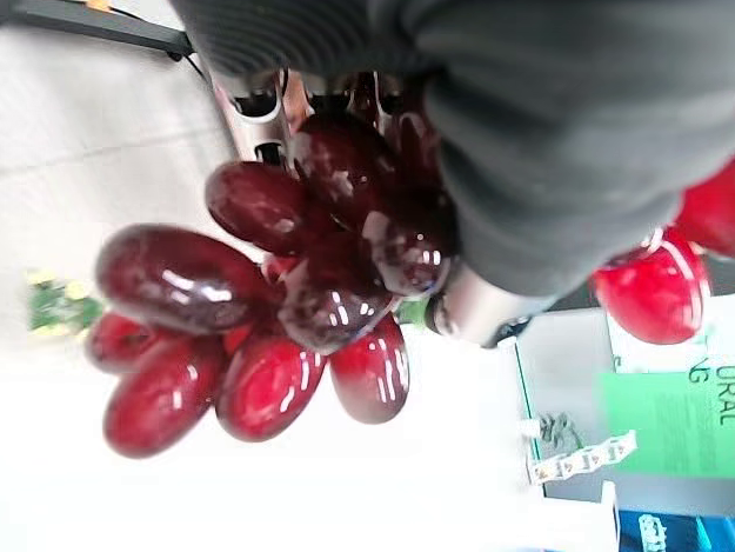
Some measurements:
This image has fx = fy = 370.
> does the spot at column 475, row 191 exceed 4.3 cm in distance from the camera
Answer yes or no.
yes
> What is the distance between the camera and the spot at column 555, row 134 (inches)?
2.0 in
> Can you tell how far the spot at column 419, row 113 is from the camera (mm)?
88 mm
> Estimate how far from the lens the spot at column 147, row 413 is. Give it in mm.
92 mm
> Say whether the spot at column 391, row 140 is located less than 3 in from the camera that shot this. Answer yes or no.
no
